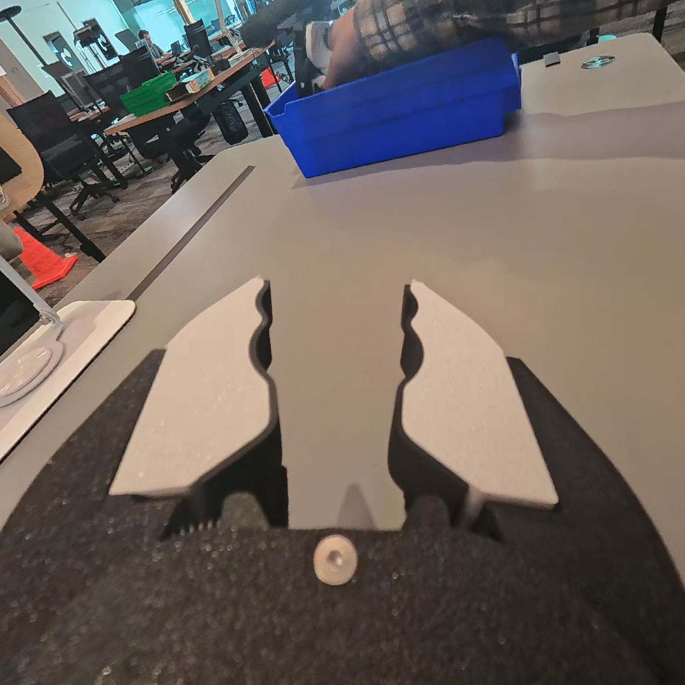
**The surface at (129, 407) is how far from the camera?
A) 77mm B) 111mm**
A)

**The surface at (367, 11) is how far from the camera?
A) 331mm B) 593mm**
A)

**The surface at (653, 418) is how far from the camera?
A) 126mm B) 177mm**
B)

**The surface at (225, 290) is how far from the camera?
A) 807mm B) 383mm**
B)

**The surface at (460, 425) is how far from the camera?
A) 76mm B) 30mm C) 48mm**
A)

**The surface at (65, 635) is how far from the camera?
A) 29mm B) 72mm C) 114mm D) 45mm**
D)

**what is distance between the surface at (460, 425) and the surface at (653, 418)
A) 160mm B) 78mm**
A)

